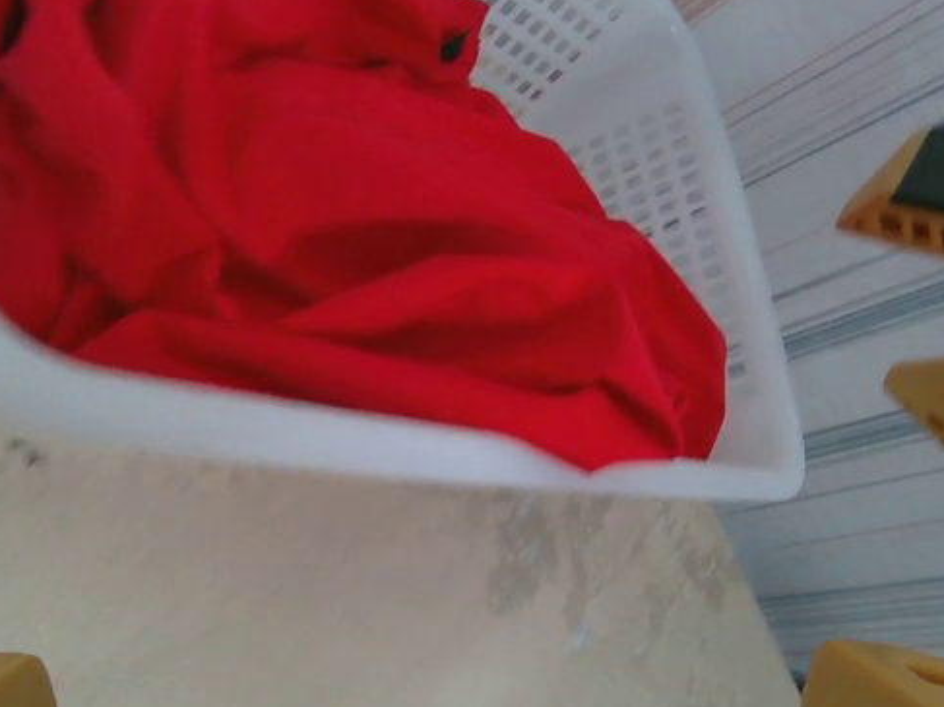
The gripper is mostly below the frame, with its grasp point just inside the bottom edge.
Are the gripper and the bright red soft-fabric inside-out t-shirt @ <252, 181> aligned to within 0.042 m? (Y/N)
N
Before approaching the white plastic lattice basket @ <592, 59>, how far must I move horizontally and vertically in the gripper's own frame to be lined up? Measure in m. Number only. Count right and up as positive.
(+0.092, +0.061)
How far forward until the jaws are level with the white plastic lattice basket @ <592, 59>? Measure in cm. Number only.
37.9
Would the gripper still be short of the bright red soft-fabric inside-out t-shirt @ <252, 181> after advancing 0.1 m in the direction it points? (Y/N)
Y
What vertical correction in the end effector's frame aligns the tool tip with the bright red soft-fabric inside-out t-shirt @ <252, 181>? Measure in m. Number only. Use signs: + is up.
+0.032
